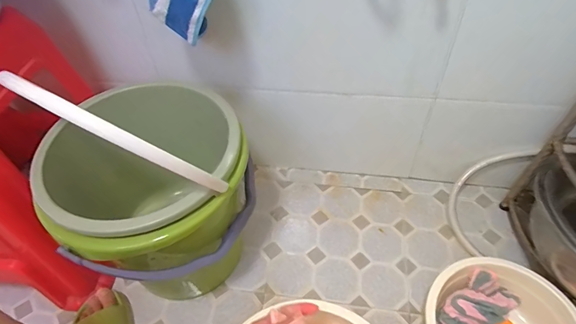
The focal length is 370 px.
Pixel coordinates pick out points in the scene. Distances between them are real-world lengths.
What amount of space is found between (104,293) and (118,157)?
0.887 feet

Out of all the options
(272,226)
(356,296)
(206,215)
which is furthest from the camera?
(272,226)

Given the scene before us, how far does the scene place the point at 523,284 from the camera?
2.258 ft

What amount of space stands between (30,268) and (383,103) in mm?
771

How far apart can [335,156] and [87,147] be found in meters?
0.56

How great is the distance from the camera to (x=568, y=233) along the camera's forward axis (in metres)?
0.61

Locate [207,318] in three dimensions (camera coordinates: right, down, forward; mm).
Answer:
(-162, 316, 745)

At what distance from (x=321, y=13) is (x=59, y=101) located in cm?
45.8

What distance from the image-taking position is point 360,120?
0.84 m

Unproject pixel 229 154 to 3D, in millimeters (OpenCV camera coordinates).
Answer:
(-90, -12, 569)

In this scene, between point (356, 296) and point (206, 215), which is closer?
point (206, 215)

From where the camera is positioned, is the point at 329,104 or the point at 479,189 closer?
the point at 329,104

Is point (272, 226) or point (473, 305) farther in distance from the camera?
point (272, 226)

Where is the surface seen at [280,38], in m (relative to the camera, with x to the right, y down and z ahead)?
(-0.015, -0.245, 0.733)

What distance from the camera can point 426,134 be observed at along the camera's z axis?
0.84 m

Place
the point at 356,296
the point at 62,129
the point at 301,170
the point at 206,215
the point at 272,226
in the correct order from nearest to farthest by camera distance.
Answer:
the point at 206,215 < the point at 62,129 < the point at 356,296 < the point at 272,226 < the point at 301,170

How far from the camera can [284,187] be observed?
0.95 m

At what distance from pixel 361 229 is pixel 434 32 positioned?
1.471 ft

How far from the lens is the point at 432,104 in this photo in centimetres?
76.9

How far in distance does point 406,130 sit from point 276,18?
1.258ft

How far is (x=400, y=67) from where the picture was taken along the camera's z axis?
714 millimetres

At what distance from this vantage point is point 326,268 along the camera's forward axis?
801 mm

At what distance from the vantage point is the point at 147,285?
0.76m
